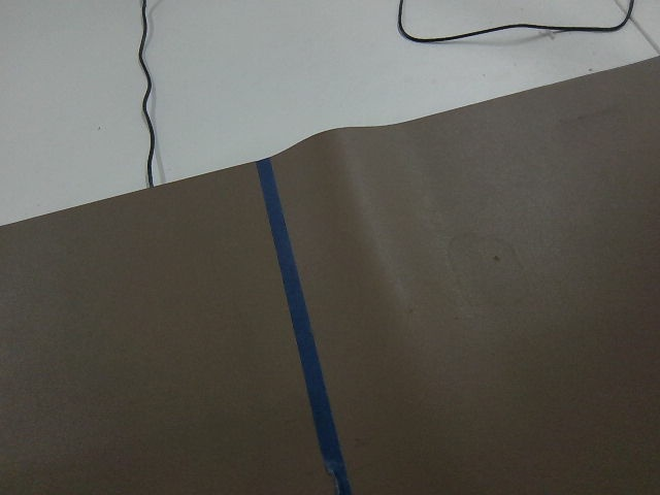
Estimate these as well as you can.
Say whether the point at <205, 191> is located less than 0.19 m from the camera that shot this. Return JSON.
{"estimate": false}
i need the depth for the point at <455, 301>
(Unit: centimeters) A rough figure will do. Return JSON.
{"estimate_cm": 27}
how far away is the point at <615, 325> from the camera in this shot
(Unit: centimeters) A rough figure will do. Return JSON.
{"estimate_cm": 26}
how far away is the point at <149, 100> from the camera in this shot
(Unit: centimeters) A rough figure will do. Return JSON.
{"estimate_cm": 52}
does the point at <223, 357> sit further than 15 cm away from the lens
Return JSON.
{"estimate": true}
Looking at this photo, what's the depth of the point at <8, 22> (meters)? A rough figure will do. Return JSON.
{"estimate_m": 0.61}
